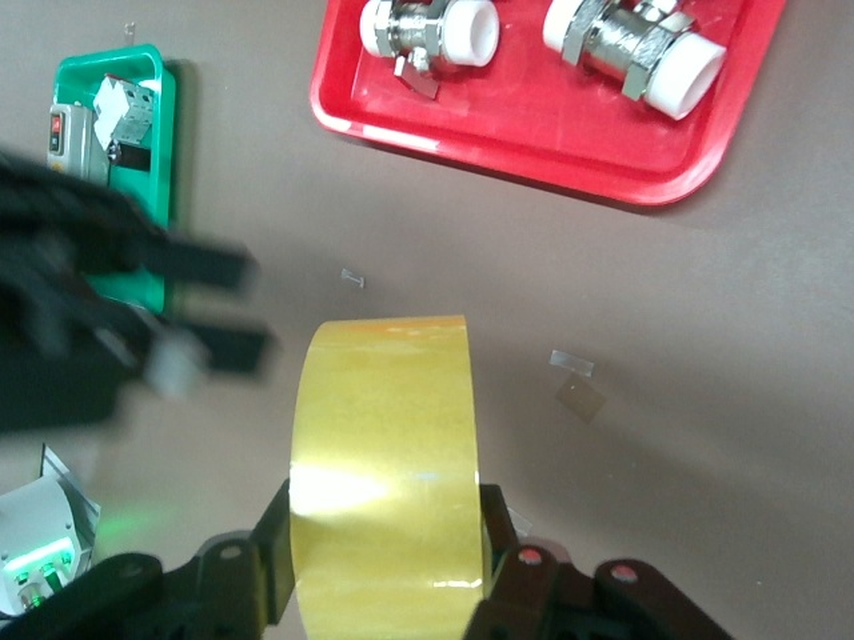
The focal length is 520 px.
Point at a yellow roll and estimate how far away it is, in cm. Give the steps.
Location: (383, 456)
Opposite edges: (291, 484), (477, 477)
Apparent span = √((477 - 291)² + (484 - 477)²) = 186 px
Actual span ≈ 5.4 cm
Depth = focal length · actual span / apparent span = 520 · 5.4 / 186 = 15.1 cm
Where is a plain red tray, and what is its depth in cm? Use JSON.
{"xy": [526, 116], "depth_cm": 37.2}
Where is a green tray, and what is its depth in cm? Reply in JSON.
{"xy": [138, 66], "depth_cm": 61.2}
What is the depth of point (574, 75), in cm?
35.1
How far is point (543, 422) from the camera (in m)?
0.38
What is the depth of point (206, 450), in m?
0.61
